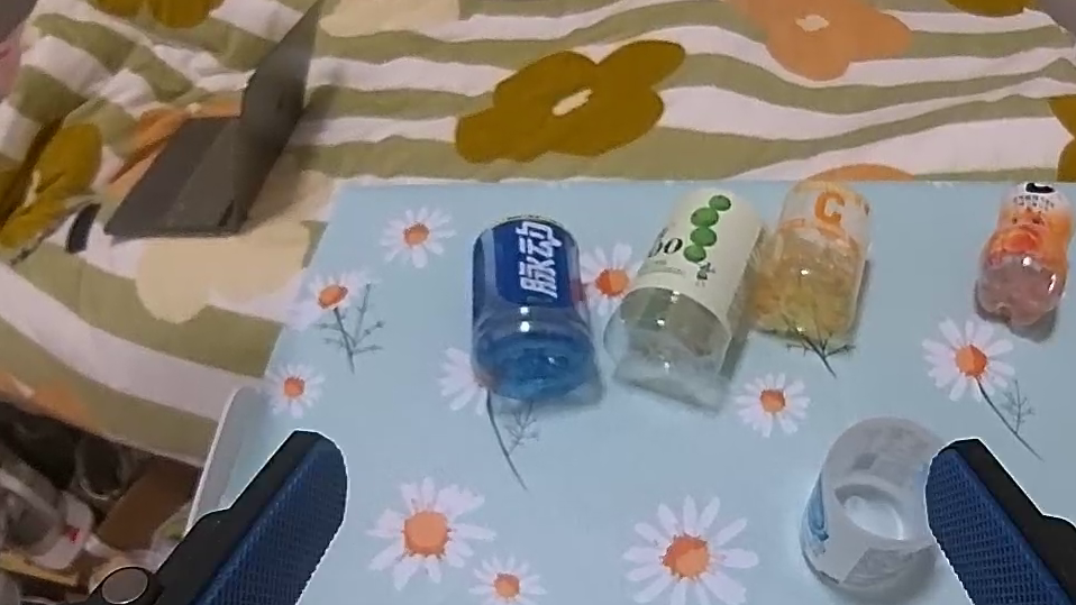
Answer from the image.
Operator: Suppose a bug flipped the camera feed horizontally. Would the plastic bottle at (673, 332) then show up to the right or left of the laptop?
Robot: left
Operator: Which way would a fan aimed from the laptop at the plastic bottle at (673, 332) push the air, left or right as seen by the camera?
Robot: right
Operator: Treating the picture as a map oriented with south at the top, which is further south: the plastic bottle at (673, 332) or the laptop?
Robot: the laptop
Operator: After turning the picture upside down, would the laptop end up nearer the top edge than the plastic bottle at (673, 332)?
Robot: no
Operator: In the OpenGL convention, where the camera looks down the negative z axis, which object has the more negative z value, the laptop or the plastic bottle at (673, 332)?
Robot: the laptop
